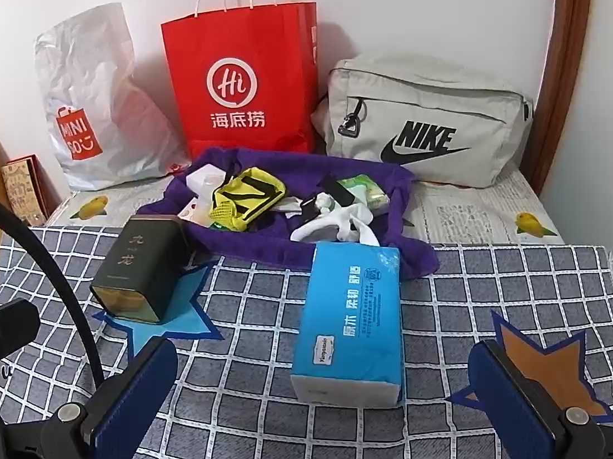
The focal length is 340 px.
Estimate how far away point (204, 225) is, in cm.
44.0
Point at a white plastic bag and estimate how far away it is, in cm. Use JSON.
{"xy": [110, 136], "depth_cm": 46.0}
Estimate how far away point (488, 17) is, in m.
0.490
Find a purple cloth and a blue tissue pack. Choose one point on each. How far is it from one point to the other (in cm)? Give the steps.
Purple cloth: at (265, 241), depth ≈ 39.1 cm
Blue tissue pack: at (348, 349), depth ≈ 26.5 cm
Offset in the image plane ≈ 12.3 cm
Depth offset = 39.1 - 26.5 = 12.6 cm
Straight-line distance = √(offset in the image plane² + depth offset²) = √(12.3² + 12.6²) = 17.6 cm
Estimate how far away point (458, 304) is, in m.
0.362
